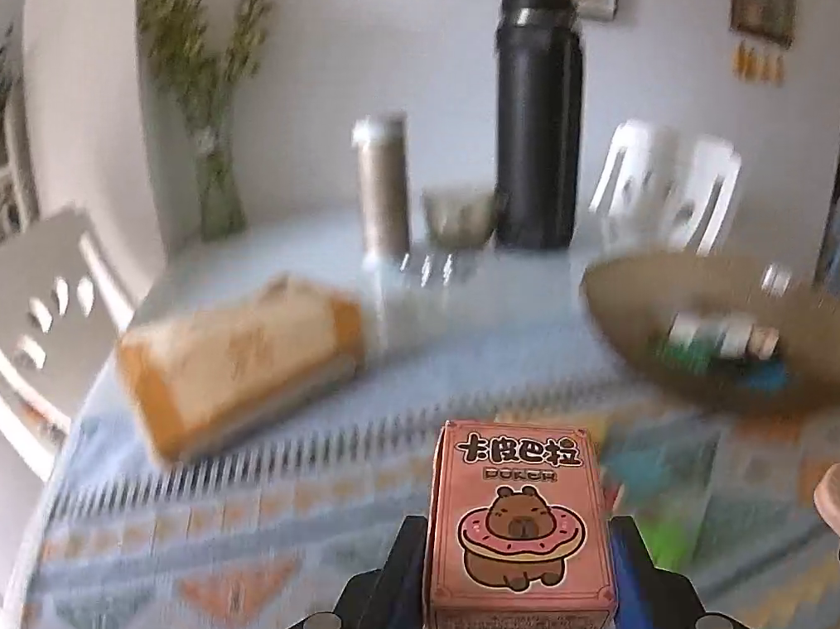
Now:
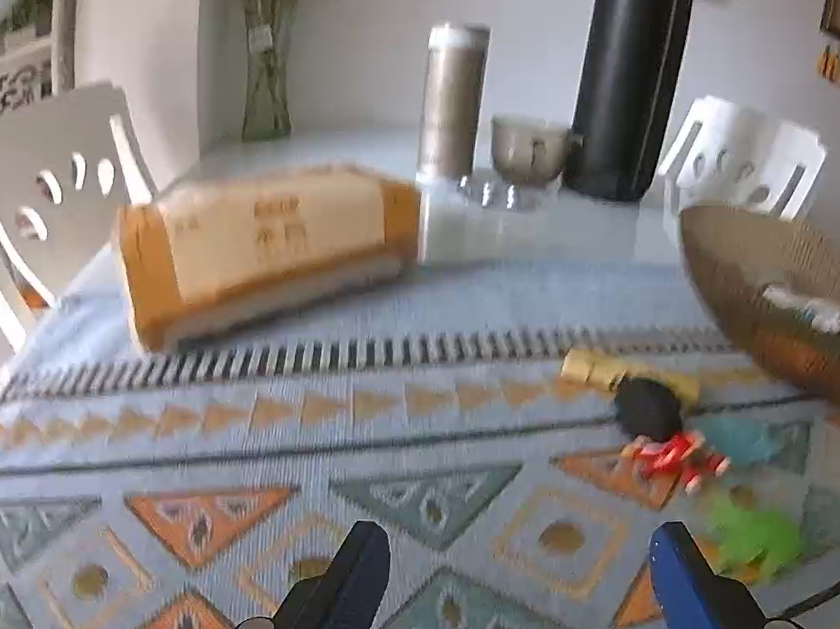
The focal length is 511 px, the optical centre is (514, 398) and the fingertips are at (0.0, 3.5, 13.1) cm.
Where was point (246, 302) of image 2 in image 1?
[236, 418]
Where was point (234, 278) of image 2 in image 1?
[224, 402]
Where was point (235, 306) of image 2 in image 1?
[228, 423]
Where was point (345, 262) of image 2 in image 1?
[309, 371]
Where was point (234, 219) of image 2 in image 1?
[215, 354]
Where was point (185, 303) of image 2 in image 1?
[188, 427]
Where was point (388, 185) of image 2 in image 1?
[334, 301]
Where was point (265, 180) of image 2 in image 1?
[235, 313]
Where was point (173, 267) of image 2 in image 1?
[175, 402]
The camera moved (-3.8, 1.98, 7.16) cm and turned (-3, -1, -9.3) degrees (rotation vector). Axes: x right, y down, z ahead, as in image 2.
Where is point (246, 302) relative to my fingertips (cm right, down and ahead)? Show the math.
In image 1: (236, 418)
Lens distortion: too large to triangulate
Depth by eye ~ 26.9 cm
Right of the camera ~ -15.9 cm
Down from the camera ~ -5.7 cm
From the fingertips = (right, down, depth) - fingertips = (-15.9, -5.7, 26.9) - (0.0, 3.5, 13.1) = (-15.9, -9.2, 13.8) cm
If I closed now, would that point be between the fingertips? no
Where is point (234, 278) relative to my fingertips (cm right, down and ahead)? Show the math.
In image 1: (224, 402)
Lens distortion: too large to triangulate
Depth by eye ~ 25.7 cm
Right of the camera ~ -16.1 cm
Down from the camera ~ -6.9 cm
From the fingertips = (right, down, depth) - fingertips = (-16.1, -6.9, 25.7) - (0.0, 3.5, 13.1) = (-16.1, -10.4, 12.6) cm
If I closed now, would that point be between the fingertips? no
